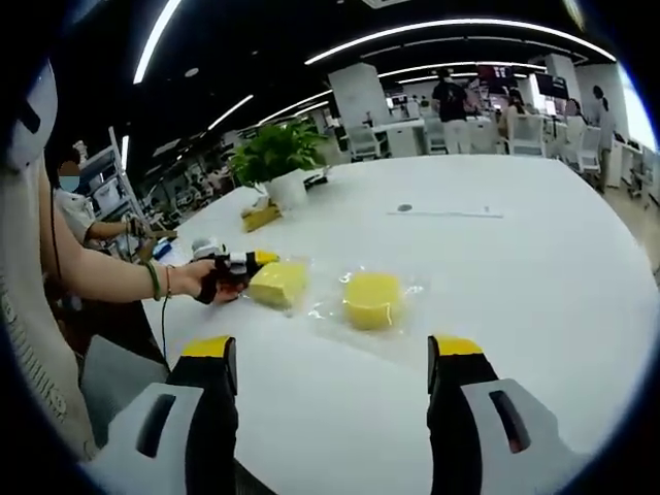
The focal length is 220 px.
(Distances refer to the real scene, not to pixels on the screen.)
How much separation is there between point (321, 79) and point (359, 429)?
20.144 ft

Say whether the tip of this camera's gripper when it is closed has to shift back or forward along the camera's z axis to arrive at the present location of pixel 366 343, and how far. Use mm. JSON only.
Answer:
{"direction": "forward", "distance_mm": 129}

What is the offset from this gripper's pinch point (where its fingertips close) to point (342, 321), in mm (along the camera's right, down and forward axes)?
(5, 56, 172)

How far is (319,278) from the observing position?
0.399m

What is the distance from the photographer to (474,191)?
0.503 meters

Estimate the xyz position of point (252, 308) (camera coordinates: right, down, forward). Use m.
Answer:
(-0.150, 0.123, 0.378)

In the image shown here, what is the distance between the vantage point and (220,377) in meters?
0.066

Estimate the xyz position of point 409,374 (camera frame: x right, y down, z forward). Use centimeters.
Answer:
(8.7, 14.7, 20.1)

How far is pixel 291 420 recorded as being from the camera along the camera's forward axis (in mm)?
186

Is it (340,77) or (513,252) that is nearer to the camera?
(513,252)

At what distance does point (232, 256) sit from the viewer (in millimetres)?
400

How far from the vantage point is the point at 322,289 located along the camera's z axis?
0.374 meters

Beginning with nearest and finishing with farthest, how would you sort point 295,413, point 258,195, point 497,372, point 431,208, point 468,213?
1. point 497,372
2. point 295,413
3. point 468,213
4. point 431,208
5. point 258,195

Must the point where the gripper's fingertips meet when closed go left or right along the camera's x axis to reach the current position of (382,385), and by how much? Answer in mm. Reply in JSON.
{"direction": "right", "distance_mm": 45}

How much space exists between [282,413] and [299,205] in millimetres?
696

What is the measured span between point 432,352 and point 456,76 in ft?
20.640

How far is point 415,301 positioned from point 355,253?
0.577 feet

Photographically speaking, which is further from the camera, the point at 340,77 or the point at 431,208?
the point at 340,77

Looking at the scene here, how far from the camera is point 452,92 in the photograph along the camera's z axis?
6.028ft

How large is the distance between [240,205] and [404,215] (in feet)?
3.184

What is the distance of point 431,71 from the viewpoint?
3.966 metres

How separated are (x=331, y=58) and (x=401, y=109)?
87.53 inches

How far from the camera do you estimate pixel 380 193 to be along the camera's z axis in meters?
0.674

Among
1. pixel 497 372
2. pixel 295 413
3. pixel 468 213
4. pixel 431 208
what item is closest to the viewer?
pixel 497 372

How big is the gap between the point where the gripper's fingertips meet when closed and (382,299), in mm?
146

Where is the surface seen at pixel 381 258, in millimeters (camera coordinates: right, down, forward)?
(91, 27, 397)

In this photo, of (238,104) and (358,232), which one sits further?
(238,104)
